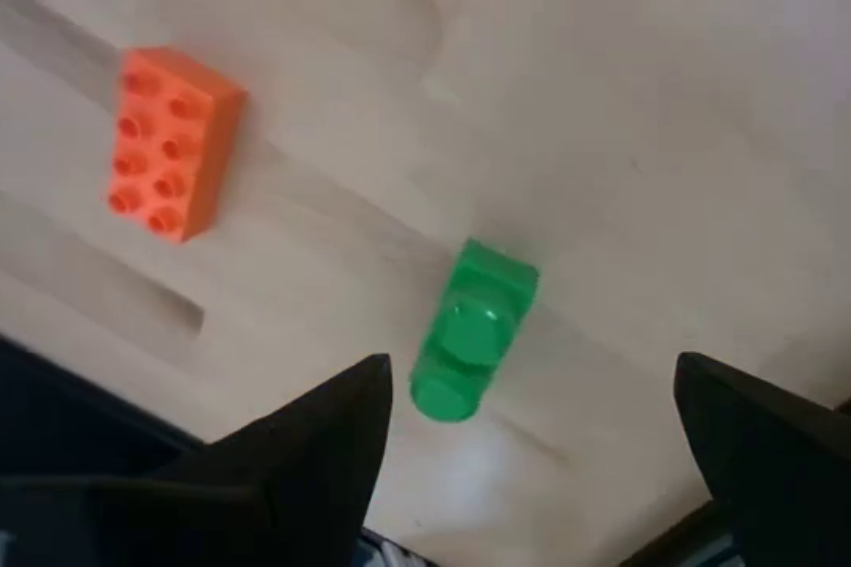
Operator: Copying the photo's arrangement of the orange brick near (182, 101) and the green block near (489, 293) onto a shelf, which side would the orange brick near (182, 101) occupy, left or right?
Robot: Left.
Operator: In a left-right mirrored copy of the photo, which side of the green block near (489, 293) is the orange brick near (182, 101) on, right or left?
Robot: Right.
